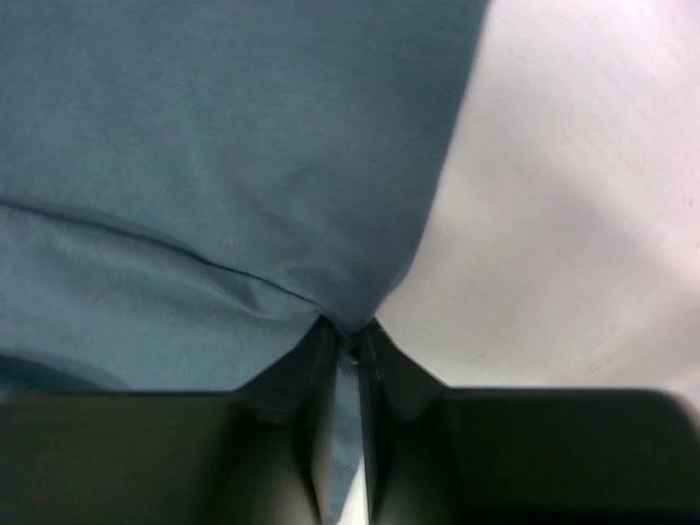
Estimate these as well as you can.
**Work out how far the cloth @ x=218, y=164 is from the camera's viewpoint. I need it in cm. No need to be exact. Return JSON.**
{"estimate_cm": 13}

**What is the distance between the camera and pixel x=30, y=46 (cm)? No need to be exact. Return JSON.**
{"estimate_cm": 11}

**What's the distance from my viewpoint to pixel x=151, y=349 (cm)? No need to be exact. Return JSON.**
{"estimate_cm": 15}

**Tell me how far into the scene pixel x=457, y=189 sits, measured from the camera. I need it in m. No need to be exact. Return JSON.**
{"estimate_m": 0.13}

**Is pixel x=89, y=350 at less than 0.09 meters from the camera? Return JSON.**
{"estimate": false}

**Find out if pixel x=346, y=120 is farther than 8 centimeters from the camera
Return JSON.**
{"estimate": true}

